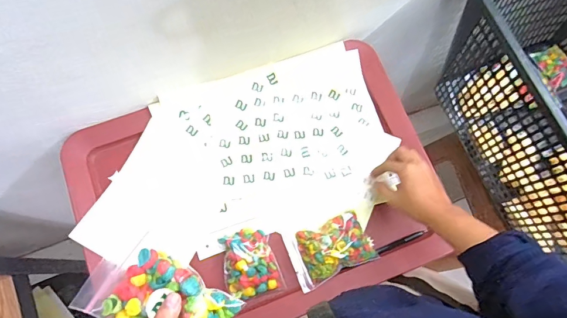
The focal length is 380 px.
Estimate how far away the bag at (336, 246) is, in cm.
54.1
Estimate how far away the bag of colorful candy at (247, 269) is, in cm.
53.4
